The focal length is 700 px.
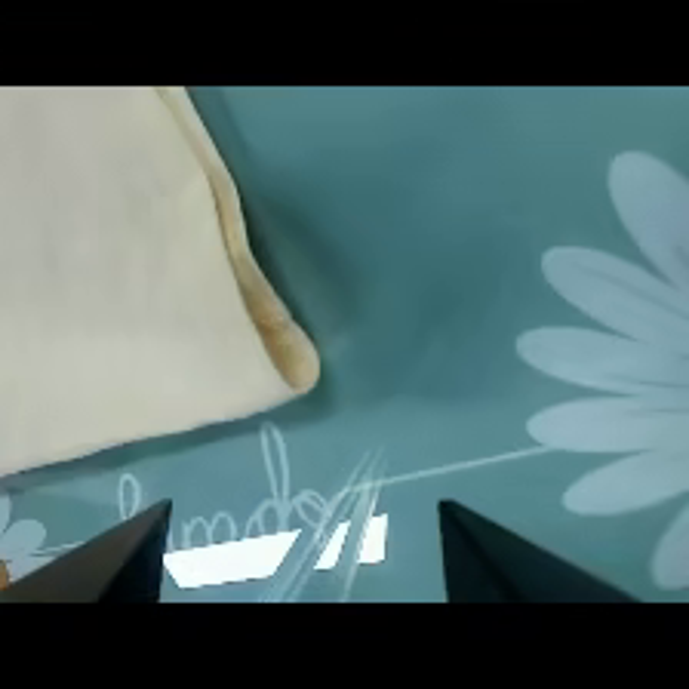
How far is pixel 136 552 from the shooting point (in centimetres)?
16.3

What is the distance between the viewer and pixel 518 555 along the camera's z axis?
0.509 feet

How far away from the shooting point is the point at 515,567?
0.149 metres

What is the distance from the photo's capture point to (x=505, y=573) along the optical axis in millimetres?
150

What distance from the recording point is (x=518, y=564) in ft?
0.492

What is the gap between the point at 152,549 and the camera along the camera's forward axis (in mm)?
176

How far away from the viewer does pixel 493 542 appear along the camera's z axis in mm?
163

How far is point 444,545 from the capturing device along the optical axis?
7.49 inches

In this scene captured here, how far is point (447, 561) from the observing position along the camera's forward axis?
0.188m

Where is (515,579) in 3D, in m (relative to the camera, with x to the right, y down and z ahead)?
(0.045, 0.041, 0.146)
